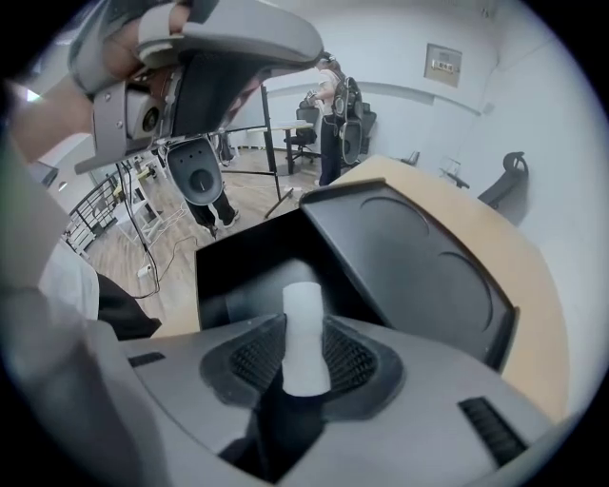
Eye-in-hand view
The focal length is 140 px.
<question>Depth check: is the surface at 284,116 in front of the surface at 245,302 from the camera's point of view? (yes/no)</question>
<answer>No</answer>
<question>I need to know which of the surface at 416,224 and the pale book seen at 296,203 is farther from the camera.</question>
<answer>I can't spot any pale book.</answer>
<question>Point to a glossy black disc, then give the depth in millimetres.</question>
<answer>No glossy black disc in view, so I can't say.</answer>
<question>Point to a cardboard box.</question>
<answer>I'd need a view that shows the cardboard box, and this one doesn't.</answer>
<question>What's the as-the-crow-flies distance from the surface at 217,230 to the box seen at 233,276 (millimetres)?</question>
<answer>~1519mm</answer>
